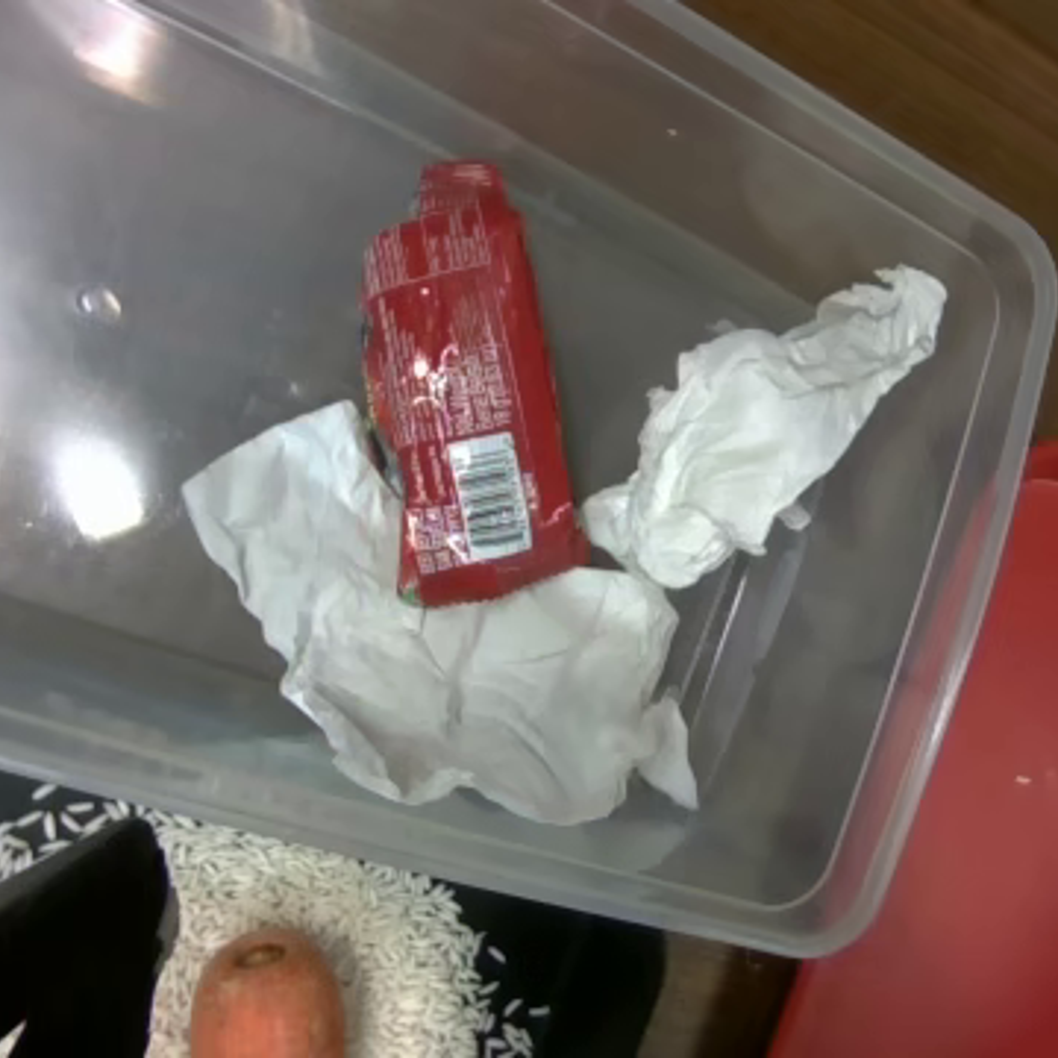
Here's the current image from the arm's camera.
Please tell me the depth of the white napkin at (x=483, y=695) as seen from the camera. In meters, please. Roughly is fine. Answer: It's 0.26 m away.
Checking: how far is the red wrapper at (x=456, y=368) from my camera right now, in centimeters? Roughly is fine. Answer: I'd estimate 25 cm.
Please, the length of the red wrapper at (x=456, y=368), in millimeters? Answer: It measures roughly 115 mm.
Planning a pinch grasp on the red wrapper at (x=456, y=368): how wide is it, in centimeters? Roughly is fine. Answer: I'd say 5 cm.
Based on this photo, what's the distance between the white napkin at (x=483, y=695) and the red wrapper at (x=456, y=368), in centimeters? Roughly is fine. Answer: Just about 9 cm.
